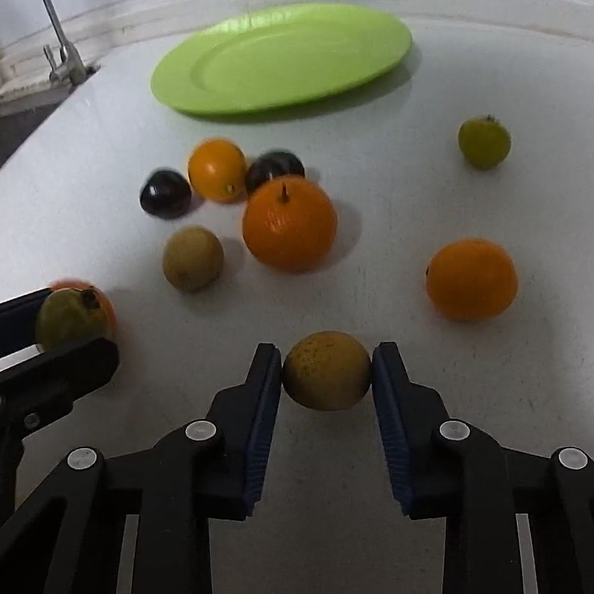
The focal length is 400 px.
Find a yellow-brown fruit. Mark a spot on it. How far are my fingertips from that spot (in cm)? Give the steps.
Where the fingertips would meet: pixel (328, 357), depth ~ 12.9 cm
Yellow-brown fruit: pixel (327, 370), depth ~ 10.8 cm
Ahead = object depth - fingertip depth = 10.8 - 12.9 = -2.1 cm
Right of the fingertips ~ -0.1 cm
Down from the fingertips ~ -0.2 cm
Straight-line distance = sqrt(ahead**2 + right**2 + down**2) = sqrt((-2.1)**2 + (-0.1)**2 + (-0.2)**2) = 2.1 cm
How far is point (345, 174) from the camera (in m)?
0.209
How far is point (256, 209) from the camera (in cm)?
15.4
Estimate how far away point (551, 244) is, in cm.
16.6
